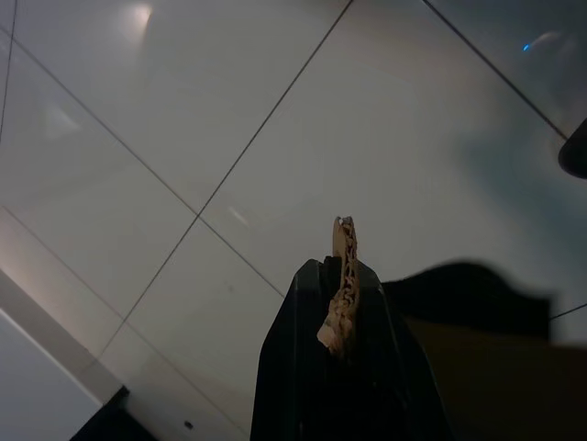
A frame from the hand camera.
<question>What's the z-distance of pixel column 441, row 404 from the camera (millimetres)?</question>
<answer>It's roughly 63 mm from the lens.</answer>
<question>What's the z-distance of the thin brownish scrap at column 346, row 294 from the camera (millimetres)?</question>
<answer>It's roughly 77 mm from the lens.</answer>
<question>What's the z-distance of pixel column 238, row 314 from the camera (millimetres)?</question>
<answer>It's roughly 875 mm from the lens.</answer>
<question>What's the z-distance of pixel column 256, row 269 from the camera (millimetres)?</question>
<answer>It's roughly 808 mm from the lens.</answer>
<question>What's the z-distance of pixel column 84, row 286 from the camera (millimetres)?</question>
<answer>It's roughly 1056 mm from the lens.</answer>
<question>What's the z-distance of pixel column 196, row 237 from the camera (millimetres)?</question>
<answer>It's roughly 831 mm from the lens.</answer>
